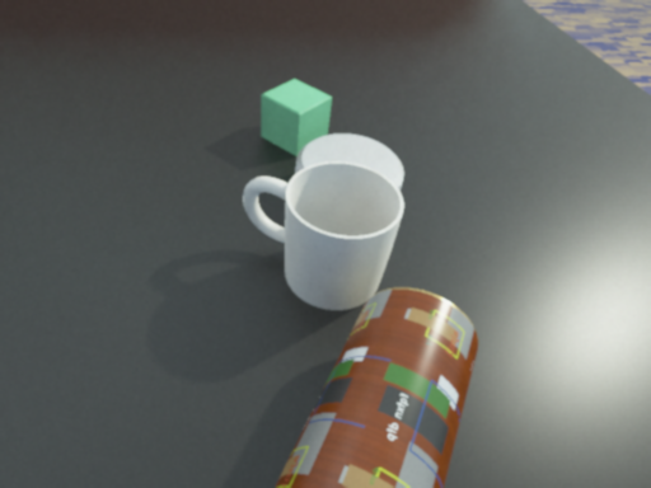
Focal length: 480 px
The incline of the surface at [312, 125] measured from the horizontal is 90 degrees.
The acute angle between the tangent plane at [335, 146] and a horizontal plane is 0 degrees.
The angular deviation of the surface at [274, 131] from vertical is 0 degrees.
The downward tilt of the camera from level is 45 degrees.
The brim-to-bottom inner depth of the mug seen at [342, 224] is 64 mm.
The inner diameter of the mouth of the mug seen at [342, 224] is 68 mm.
